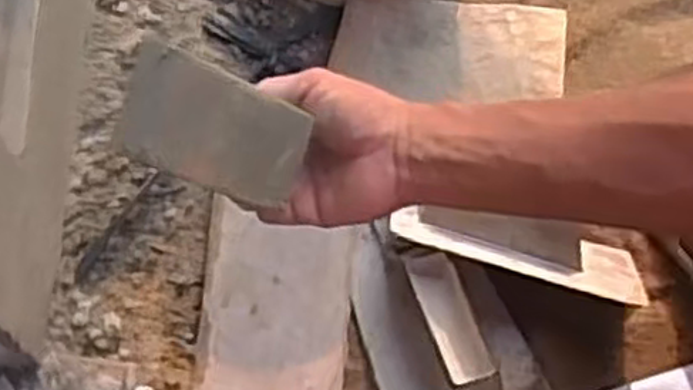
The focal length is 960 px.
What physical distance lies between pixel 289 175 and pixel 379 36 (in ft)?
0.77

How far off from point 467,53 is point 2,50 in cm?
33.7

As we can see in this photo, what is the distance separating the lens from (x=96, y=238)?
0.67 metres

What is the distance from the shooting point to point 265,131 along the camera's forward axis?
52.2 cm

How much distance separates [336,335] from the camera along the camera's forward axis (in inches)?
25.34

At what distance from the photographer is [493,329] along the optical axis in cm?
65.1

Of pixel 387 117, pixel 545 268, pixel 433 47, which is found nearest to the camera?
pixel 387 117

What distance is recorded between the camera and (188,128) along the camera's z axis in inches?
21.08

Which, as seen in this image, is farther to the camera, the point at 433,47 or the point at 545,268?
the point at 433,47

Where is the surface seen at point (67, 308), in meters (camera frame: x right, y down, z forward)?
(-0.188, 0.076, 0.635)

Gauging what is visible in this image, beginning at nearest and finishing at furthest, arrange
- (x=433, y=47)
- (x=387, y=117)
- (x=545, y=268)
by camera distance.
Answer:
(x=387, y=117) → (x=545, y=268) → (x=433, y=47)

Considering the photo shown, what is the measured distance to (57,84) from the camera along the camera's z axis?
686 millimetres

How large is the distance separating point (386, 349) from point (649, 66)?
1.040ft

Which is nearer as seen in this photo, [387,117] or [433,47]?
[387,117]

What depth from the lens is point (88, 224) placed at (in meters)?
0.67

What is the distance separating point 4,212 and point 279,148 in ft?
0.51

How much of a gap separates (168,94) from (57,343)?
0.651ft

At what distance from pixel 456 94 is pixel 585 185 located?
0.23 m

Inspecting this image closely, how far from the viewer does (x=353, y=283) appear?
0.66 metres

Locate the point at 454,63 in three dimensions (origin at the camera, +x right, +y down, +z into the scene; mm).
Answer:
(76, -96, 708)

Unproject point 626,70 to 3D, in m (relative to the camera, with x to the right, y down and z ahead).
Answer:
(0.212, -0.097, 0.773)

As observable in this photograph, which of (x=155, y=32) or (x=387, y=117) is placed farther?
(x=155, y=32)

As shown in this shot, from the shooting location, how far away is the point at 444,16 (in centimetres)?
73.1
